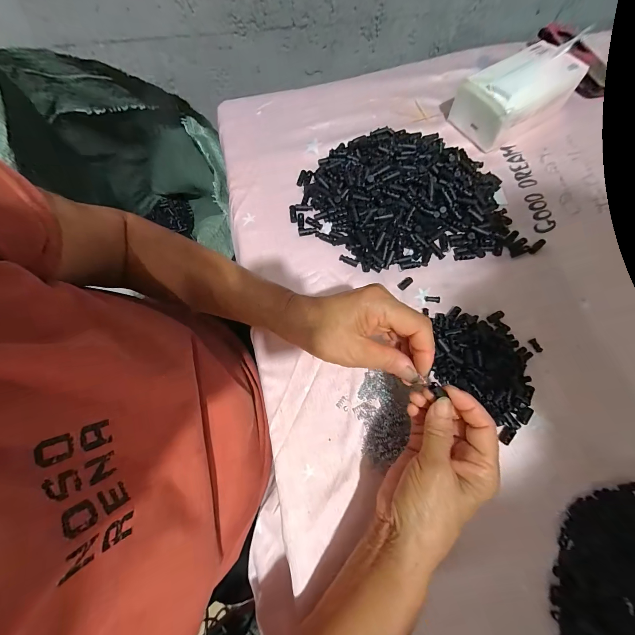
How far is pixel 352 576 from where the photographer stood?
0.235m

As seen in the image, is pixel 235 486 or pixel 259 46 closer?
pixel 235 486

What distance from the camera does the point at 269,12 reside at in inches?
24.05

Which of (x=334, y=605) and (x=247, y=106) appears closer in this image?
(x=334, y=605)

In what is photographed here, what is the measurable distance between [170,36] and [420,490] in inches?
35.54

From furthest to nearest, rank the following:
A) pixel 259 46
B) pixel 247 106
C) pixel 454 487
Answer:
pixel 259 46
pixel 247 106
pixel 454 487

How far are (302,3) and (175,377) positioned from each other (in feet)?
2.615

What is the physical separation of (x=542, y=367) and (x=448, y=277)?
0.146 metres

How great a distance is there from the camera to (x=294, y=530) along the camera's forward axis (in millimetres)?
284

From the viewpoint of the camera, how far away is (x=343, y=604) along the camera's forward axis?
22.5 cm

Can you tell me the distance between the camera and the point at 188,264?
0.968ft

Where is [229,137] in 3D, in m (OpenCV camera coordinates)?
(-0.139, -0.287, 0.464)

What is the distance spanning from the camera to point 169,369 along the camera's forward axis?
230mm

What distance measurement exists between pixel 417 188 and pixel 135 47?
2.298 ft

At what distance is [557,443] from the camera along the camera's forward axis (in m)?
0.308

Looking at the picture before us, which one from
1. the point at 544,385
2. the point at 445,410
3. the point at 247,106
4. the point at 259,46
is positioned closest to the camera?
the point at 445,410

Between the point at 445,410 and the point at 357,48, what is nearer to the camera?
the point at 445,410

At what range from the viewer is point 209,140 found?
20.00 inches

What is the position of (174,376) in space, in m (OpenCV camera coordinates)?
(-0.114, 0.047, 0.233)

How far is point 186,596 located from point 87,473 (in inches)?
4.97

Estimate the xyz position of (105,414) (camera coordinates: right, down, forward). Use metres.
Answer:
(-0.137, 0.063, 0.189)

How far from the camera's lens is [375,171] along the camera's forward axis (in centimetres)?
38.9

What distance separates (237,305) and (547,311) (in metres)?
0.369
